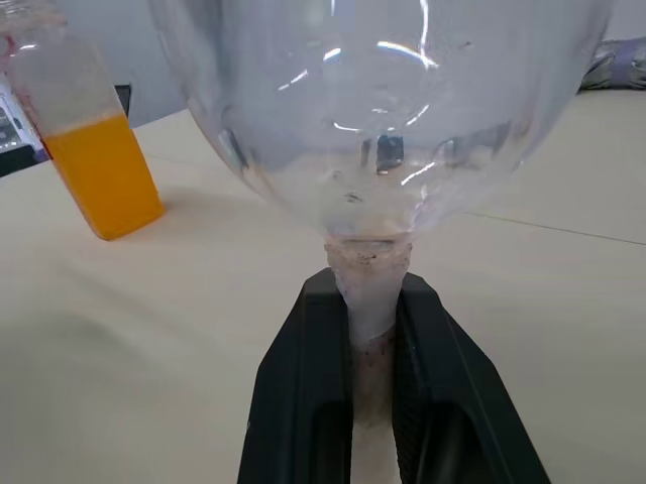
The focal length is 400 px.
depth diff the surface at [156, 243] - the surface at [424, 283] - 20.5cm
the surface at [412, 327] distance from viewpoint - 6.7cm
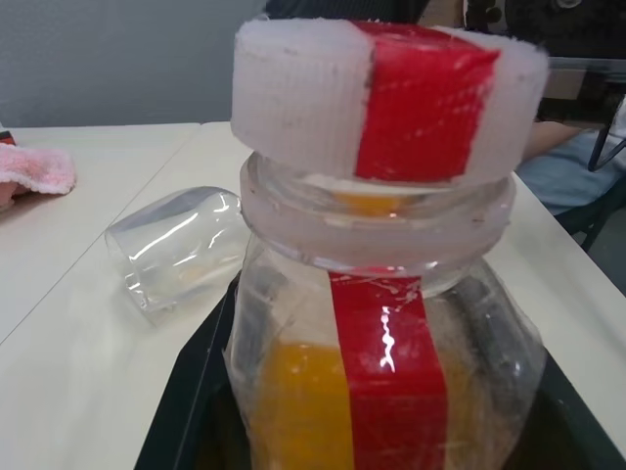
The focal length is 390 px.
the surface at [556, 285] distance from viewpoint - 26.3cm
